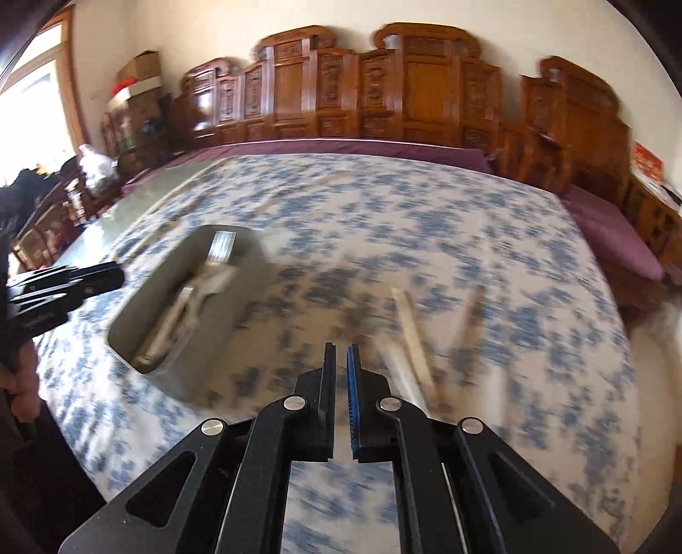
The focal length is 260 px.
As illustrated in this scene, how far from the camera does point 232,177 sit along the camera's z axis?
58.4cm

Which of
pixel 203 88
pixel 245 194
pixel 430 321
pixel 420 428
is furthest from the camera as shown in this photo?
pixel 203 88

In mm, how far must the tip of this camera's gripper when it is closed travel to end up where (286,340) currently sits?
135

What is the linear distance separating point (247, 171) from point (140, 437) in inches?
24.58

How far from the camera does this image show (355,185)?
0.481 m

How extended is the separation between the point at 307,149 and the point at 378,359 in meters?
1.087

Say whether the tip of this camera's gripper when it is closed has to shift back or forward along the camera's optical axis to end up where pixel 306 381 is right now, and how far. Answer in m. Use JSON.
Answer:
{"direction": "back", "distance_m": 0.034}

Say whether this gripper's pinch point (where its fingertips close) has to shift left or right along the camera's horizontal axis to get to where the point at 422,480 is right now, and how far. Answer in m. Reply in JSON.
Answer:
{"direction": "right", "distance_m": 0.019}

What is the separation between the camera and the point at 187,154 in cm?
139.6

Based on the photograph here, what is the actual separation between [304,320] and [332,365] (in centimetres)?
16.9

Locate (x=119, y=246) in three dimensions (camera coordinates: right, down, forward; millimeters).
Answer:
(-491, -92, 427)

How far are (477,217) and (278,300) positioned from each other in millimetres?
341

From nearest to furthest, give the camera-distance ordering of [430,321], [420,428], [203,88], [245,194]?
1. [420,428]
2. [430,321]
3. [245,194]
4. [203,88]

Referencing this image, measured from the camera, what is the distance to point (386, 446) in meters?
0.066

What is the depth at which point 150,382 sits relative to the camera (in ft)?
0.582

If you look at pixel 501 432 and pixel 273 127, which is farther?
pixel 273 127

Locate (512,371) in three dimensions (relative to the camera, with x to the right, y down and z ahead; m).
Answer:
(0.168, 0.081, 0.204)

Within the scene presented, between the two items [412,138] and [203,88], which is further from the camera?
[203,88]

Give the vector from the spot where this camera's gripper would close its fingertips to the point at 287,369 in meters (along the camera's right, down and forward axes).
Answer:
(-0.048, 0.039, 0.101)

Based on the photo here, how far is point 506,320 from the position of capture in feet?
0.805

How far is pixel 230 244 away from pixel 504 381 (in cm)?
33.4

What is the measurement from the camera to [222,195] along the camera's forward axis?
517 mm

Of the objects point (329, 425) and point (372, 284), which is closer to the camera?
point (329, 425)

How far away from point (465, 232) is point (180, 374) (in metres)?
0.404

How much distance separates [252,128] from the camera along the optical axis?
50.96 inches

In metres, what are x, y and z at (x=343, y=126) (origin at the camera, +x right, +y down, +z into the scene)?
(0.022, -0.806, 1.138)

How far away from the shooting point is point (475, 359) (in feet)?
0.723
